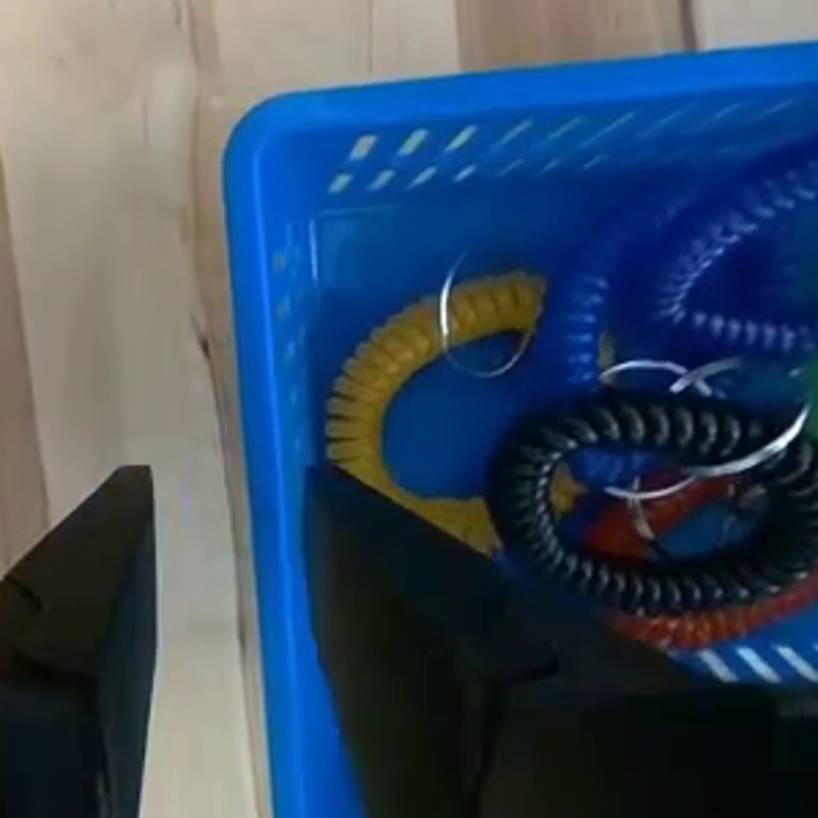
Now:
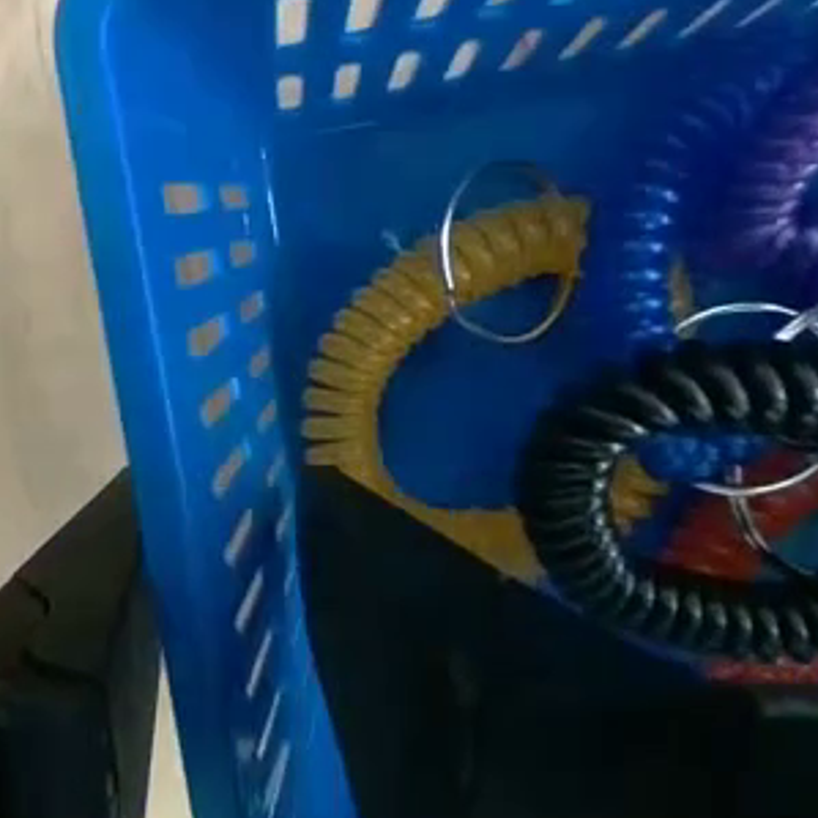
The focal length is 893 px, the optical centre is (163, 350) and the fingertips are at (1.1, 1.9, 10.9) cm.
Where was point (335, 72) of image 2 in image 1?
[377, 174]
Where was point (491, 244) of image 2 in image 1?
[475, 305]
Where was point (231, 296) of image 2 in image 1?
[293, 326]
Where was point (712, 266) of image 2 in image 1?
[628, 333]
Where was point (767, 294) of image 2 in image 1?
[666, 353]
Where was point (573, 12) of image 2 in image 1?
[546, 153]
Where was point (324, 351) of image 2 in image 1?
[347, 371]
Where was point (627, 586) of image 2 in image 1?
[557, 556]
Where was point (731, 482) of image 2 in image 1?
[631, 488]
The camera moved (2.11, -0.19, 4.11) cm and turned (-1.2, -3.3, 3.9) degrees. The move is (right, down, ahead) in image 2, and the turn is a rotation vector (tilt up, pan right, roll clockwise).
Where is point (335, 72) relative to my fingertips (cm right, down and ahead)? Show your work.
Match in image 1: (377, 174)
Lens distortion: small
With the camera's turn undone = (377, 174) rotated by (1.2, 3.3, -3.9) degrees = (420, 135)
Shift in x = 420 - 335 = 85 px
Pixels from centre = 420 - 163 = 257 px
Depth = (focal length * move right - pixels from centre * move ahead) / shift = (893 * 2.11 - 257 * 4.11) / 85 = (1884.23 - 1056.27) / 85 = 827.96 / 85 = 9.7 cm
Right of the camera = (x - centre x) * depth / focal length = (335 - 163) * 9.7 / 893 = 1.9 cm
Down from the camera = (y - centre y) * depth / focal length = (72 - 350) * 9.7 / 893 = -3.0 cm
From the fingertips = (right, down, depth) - fingertips = (1.9, -3.0, 9.7) - (1.1, 1.9, 10.9) = (0.8, -4.9, -1.2) cm
Would the fingertips close on that exact spot? no
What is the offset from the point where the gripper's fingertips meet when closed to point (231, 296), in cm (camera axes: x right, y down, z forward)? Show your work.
Match in image 1: (293, 326)
Lens distortion: small
With the camera's turn undone = (293, 326) rotated by (1.2, 3.3, -3.9) degrees = (344, 296)
Shift in x = 344 - 231 = 113 px
Pixels from centre = 344 - 163 = 181 px
Depth = (focal length * move right - pixels from centre * move ahead) / shift = (893 * 2.11 - 181 * 4.11) / 113 = (1884.23 - 743.91) / 113 = 1140.32 / 113 = 10.1 cm
Right of the camera = (x - centre x) * depth / focal length = (231 - 163) * 10.1 / 893 = 0.8 cm
Down from the camera = (y - centre y) * depth / focal length = (296 - 350) * 10.1 / 893 = -0.6 cm
From the fingertips = (right, down, depth) - fingertips = (0.8, -0.6, 10.1) - (1.1, 1.9, 10.9) = (-0.3, -2.5, -0.8) cm
Would the fingertips close on that exact spot? no
